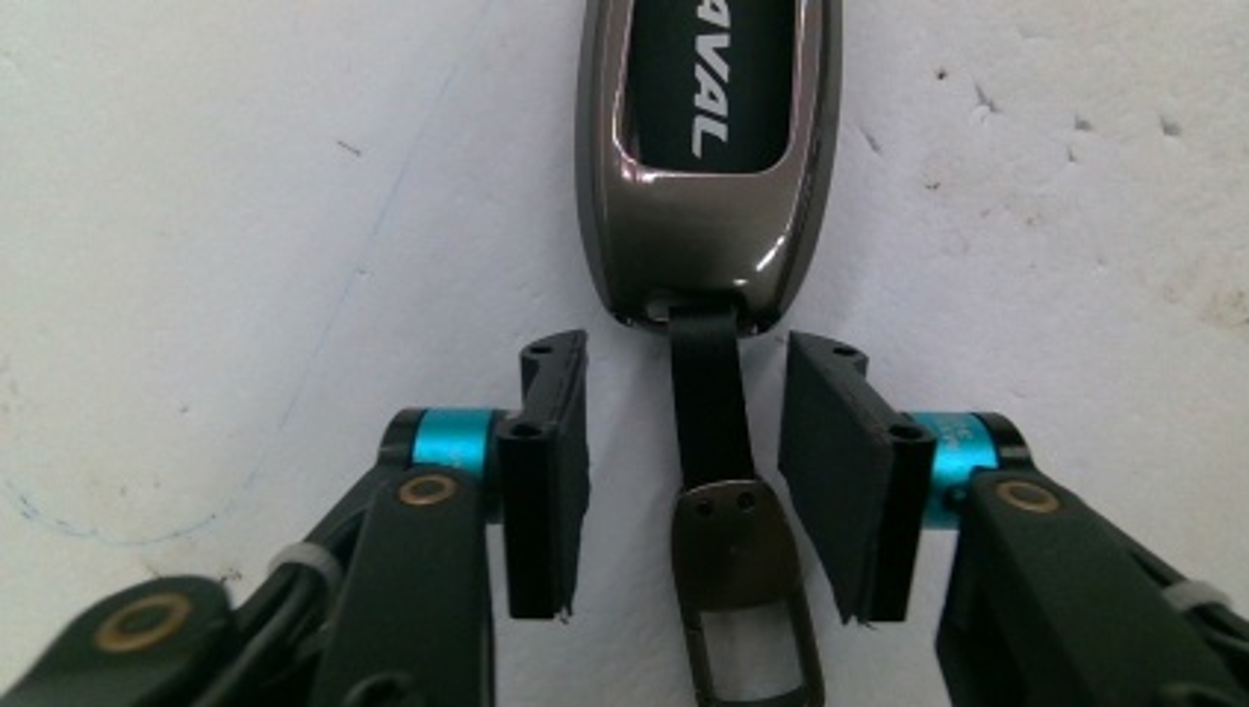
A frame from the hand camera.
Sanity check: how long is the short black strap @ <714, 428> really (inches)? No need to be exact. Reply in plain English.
It measures roughly 1 inch.
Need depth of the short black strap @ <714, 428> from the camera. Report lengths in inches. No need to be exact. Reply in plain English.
Roughly 3 inches.
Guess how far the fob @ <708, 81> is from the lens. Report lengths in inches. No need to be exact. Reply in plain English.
About 4 inches from the camera.
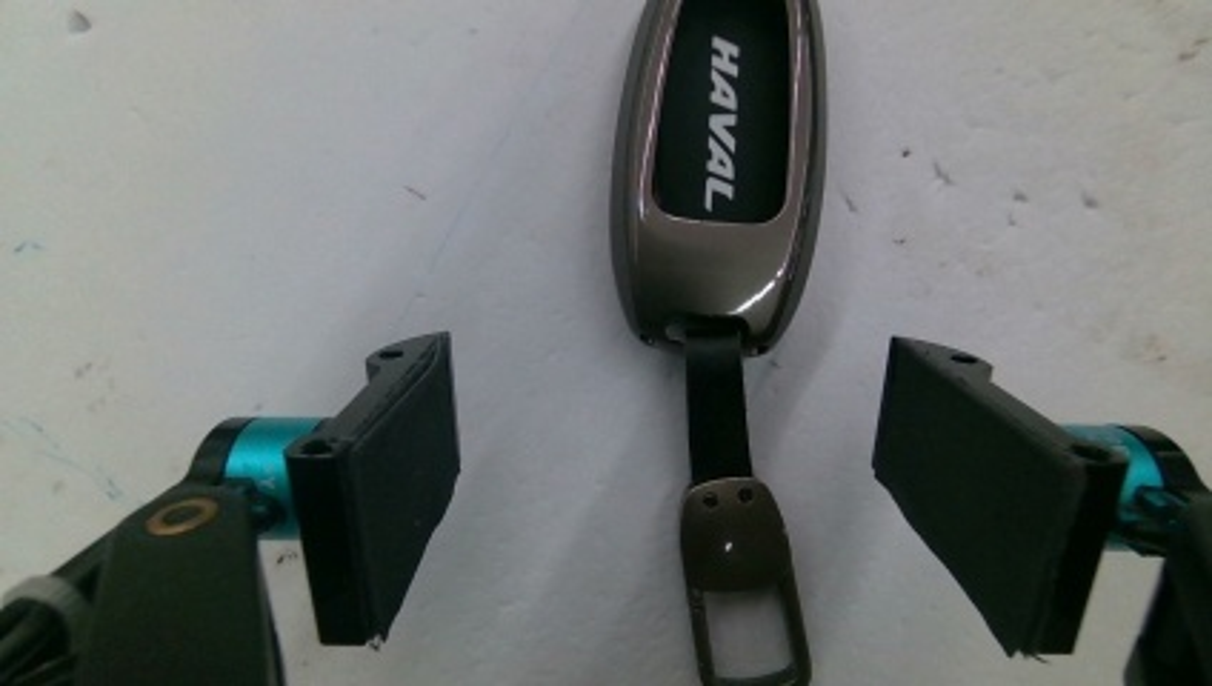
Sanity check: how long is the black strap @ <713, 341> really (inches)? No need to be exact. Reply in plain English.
It measures roughly 1 inch.
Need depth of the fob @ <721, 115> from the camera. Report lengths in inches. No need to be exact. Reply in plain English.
Roughly 5 inches.
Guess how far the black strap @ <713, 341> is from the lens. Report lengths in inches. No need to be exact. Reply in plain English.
About 5 inches from the camera.
